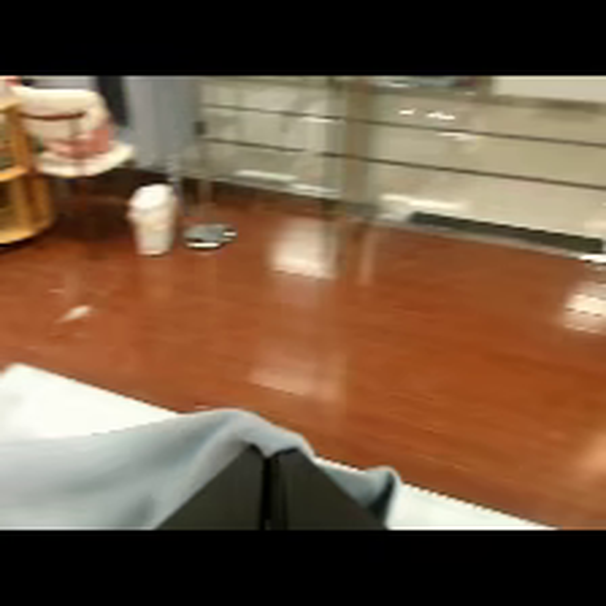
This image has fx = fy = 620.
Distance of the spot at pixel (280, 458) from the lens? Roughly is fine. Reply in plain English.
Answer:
The spot at pixel (280, 458) is at a depth of 176 mm.
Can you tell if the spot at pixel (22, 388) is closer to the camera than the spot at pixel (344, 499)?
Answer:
no
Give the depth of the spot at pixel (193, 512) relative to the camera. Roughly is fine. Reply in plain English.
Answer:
The spot at pixel (193, 512) has a depth from the camera of 138 mm.
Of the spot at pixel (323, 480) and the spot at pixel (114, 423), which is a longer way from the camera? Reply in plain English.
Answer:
Of the spot at pixel (323, 480) and the spot at pixel (114, 423), the more distant from the viewpoint is the spot at pixel (114, 423).
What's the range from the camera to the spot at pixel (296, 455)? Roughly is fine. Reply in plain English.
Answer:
The image puts the spot at pixel (296, 455) at a depth of 179 mm.
